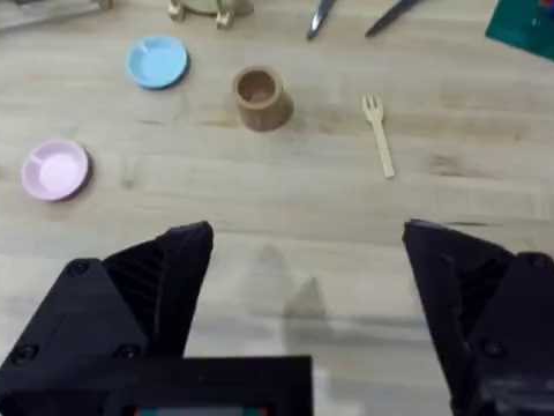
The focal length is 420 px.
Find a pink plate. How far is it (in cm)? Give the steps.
Location: (55, 170)
Edges: (21, 170), (90, 170)
Span in the image = 90 - 21 = 69 px
Actual span ~ 8.5 cm
Distance = focal length * actual span / span in the image = 420 * 8.5 / 69 = 51.7 cm
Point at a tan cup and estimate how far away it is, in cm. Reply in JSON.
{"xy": [262, 98], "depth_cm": 51.2}
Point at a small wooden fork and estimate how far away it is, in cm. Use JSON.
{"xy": [379, 132], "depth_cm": 52.3}
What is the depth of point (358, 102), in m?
0.539
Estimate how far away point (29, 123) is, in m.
0.542
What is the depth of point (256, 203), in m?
0.503
